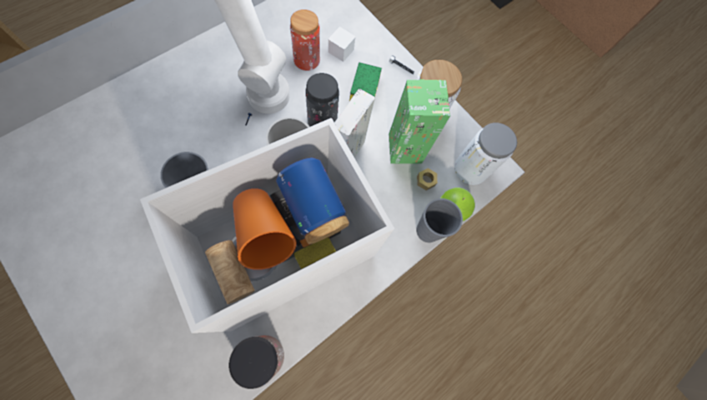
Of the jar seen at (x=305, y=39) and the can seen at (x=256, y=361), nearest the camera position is the can.
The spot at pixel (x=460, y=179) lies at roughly 805mm from the camera.
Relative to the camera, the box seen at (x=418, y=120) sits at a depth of 641mm.
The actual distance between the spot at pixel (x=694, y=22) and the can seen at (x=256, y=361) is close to 2760mm.
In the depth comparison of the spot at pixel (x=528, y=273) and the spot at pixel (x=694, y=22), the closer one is the spot at pixel (x=528, y=273).
